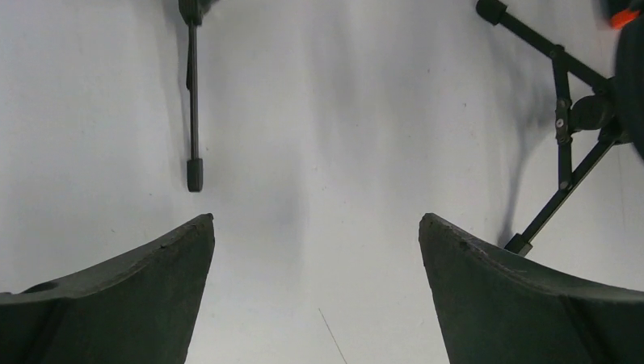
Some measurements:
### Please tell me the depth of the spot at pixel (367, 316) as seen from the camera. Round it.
0.25m.

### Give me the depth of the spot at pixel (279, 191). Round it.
0.24m.

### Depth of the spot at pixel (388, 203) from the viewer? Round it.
0.25m.

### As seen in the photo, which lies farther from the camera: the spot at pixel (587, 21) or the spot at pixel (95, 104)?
The spot at pixel (587, 21).

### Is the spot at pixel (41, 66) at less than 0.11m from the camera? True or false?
False.

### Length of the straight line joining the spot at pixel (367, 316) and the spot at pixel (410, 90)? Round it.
0.17m.

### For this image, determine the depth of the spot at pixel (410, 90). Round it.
0.26m.

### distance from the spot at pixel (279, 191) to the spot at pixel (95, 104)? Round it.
0.13m.

